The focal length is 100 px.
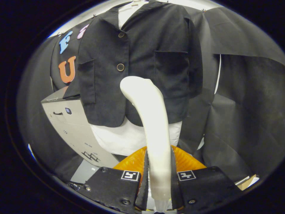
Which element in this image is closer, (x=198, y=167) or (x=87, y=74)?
(x=198, y=167)

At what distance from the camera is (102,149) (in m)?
0.440

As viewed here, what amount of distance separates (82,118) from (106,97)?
19.8 cm

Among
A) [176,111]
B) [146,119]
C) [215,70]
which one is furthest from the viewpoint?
[215,70]

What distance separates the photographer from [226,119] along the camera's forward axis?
0.521 metres

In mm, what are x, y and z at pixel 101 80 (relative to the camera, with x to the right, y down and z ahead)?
(-109, -77, 222)

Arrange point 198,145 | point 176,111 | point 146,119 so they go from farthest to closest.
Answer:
point 198,145 > point 176,111 > point 146,119

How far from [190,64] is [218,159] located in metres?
0.852

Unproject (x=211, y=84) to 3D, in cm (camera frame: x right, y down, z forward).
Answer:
(54.9, -22.5, 61.5)

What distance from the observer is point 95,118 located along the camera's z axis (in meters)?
0.264

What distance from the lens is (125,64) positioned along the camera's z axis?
0.662 feet

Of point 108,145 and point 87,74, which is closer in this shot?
point 87,74

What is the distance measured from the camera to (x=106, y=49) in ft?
0.613

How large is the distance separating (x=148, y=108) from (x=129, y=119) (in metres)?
0.141

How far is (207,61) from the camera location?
55.1 cm

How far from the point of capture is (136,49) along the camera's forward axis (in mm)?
187

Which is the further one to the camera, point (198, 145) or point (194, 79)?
point (198, 145)

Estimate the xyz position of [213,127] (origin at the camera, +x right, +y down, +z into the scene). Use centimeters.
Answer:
(58.6, 20.3, 62.1)

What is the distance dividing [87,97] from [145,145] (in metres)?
0.240

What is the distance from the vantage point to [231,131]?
44.9cm

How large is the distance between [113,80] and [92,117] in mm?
144

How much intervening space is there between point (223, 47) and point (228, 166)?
3.520 feet

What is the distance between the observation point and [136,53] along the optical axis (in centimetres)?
19.1
